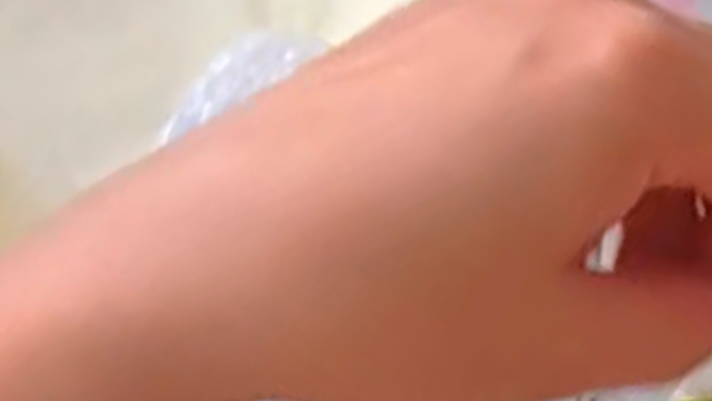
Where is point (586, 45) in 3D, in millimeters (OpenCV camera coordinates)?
(35, -24, 193)

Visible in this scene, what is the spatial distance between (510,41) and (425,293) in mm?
42

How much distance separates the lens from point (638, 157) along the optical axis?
0.626ft

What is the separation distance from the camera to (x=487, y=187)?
18.4 cm

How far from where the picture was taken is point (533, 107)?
7.38 inches

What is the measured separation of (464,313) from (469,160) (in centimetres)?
2.2

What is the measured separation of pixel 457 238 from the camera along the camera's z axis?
0.604ft

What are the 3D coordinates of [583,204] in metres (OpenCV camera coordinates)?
(0.034, 0.001, 0.190)

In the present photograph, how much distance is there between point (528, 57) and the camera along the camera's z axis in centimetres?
19.3

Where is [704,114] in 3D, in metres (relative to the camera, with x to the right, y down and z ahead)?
(0.054, -0.013, 0.194)

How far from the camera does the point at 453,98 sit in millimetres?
191

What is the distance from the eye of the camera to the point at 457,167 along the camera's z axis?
18.5 cm

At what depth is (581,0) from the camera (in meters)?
0.200

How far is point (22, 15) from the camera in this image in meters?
0.432
